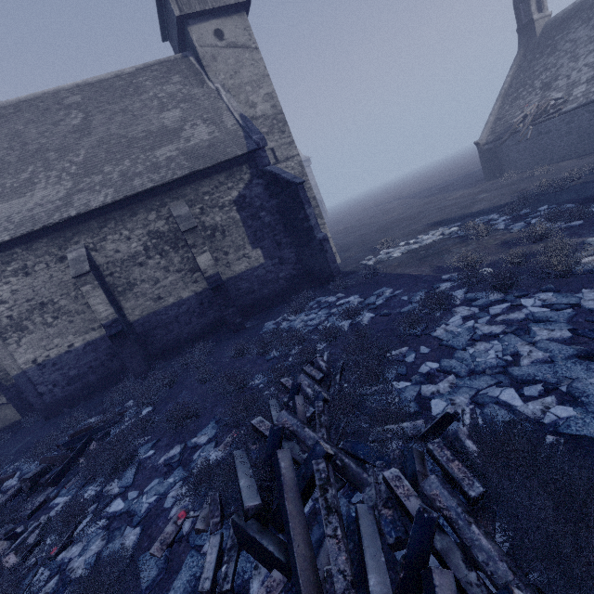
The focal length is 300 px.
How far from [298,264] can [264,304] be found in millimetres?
2608

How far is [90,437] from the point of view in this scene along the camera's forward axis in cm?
786

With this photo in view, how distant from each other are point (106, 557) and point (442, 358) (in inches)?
248

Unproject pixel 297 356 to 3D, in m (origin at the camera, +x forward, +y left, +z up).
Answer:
(7.69, -0.01, -1.55)

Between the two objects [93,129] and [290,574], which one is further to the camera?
[93,129]

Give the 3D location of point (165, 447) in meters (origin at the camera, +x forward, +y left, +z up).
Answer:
(6.75, 2.99, -3.43)

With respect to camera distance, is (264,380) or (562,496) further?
(264,380)

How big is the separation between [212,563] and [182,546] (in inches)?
34.6

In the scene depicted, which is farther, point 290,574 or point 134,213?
point 134,213

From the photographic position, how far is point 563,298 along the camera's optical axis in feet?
18.9

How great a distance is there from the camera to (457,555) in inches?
103

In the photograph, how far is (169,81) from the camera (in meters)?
14.6

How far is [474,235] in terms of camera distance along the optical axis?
1215cm

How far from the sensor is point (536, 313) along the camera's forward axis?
5664 mm

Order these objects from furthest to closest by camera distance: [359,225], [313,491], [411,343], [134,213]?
[359,225] > [134,213] > [411,343] > [313,491]

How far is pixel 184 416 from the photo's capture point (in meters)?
7.34

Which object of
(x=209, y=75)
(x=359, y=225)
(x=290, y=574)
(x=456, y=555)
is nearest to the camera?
(x=456, y=555)

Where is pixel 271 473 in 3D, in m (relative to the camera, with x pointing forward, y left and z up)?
(4.20, 0.36, -2.50)

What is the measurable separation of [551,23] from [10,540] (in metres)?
37.4

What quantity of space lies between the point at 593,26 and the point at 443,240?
19.1 metres

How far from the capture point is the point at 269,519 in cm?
387

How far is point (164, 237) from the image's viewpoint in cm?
1282

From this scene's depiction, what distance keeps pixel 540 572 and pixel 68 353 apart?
15.1 meters
